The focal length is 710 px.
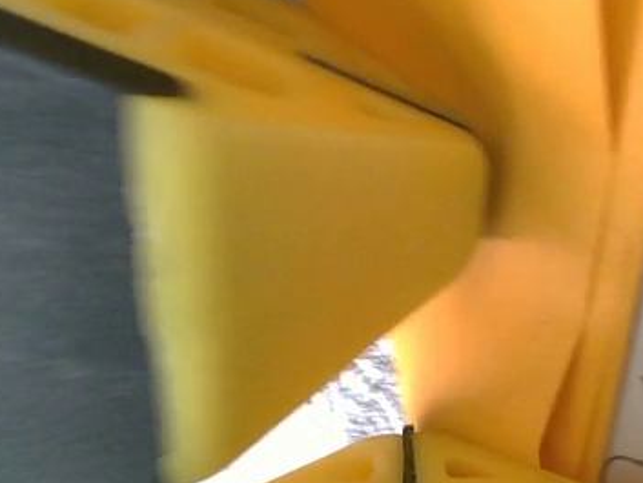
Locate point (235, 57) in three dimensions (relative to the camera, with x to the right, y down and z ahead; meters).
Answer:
(-0.008, -0.017, 0.064)

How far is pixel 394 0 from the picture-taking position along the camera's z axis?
0.08 metres

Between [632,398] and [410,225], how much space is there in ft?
0.10

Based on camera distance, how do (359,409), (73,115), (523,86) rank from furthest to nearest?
(359,409)
(523,86)
(73,115)

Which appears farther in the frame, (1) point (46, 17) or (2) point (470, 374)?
(2) point (470, 374)

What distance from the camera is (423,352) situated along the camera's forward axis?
0.293 ft

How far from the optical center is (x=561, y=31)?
0.06 metres

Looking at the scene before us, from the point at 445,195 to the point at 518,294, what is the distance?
0.02 meters

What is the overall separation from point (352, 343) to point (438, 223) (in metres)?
0.01

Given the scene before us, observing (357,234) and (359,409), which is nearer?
(357,234)

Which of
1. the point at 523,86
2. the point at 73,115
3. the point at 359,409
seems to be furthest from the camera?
the point at 359,409

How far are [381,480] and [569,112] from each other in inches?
1.70

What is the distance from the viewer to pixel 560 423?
78mm

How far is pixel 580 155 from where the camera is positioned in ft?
0.22

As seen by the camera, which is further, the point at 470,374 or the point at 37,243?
the point at 470,374

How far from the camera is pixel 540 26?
0.210ft

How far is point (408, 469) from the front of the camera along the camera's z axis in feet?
0.26

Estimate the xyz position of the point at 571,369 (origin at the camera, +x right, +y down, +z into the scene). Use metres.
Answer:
(0.027, 0.014, 0.075)

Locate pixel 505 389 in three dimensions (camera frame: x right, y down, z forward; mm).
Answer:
(21, 17, 80)

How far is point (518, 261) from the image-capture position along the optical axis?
76 mm

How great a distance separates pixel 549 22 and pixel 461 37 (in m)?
0.01

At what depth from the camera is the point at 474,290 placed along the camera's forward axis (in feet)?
0.26
